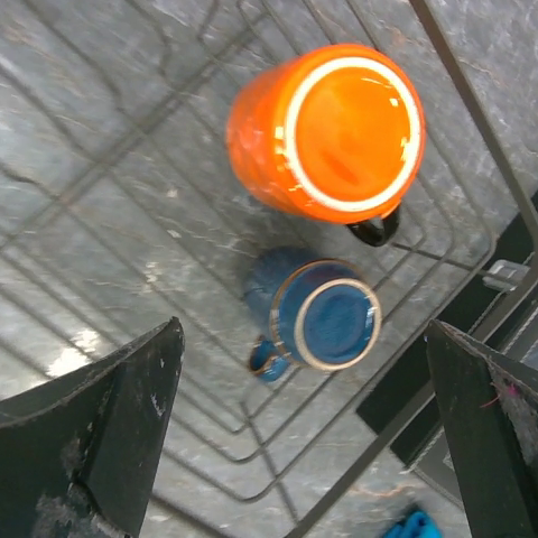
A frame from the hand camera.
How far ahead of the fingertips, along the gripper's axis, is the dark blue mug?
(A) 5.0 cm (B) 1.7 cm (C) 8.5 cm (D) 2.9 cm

(A)

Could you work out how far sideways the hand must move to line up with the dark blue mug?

right by 0.5 cm

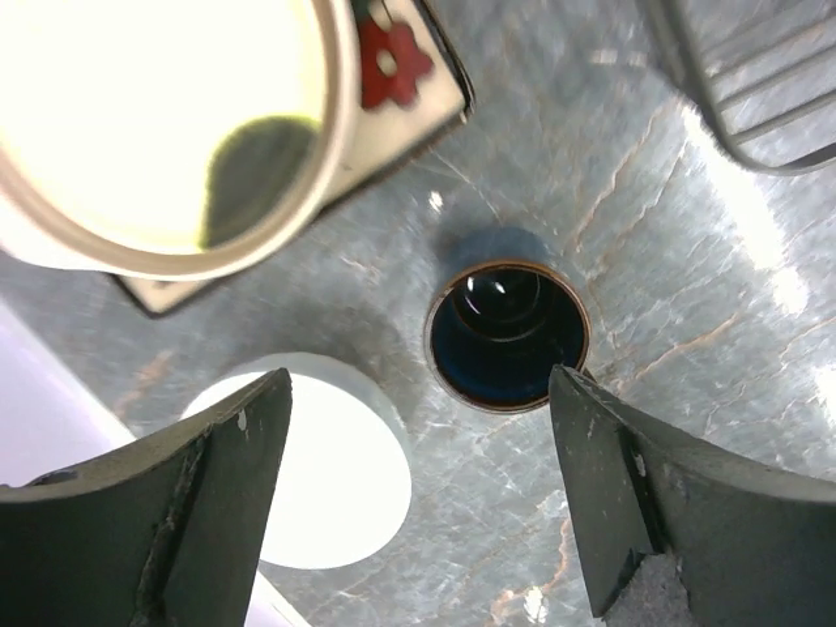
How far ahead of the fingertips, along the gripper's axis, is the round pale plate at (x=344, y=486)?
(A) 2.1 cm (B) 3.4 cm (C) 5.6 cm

(A)

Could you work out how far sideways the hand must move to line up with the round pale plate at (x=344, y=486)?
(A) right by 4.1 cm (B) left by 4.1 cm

(B)

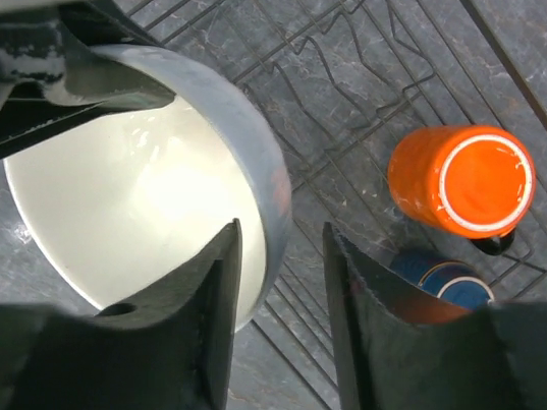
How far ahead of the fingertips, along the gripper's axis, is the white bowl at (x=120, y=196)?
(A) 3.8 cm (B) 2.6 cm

(A)

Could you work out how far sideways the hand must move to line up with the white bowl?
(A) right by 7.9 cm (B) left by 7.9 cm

(B)

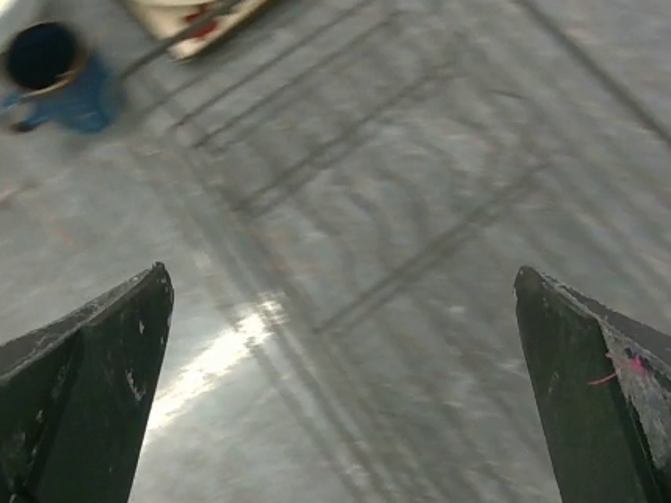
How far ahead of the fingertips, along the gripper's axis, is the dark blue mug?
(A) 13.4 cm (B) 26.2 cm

(B)

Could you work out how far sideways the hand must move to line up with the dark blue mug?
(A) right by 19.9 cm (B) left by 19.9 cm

(B)

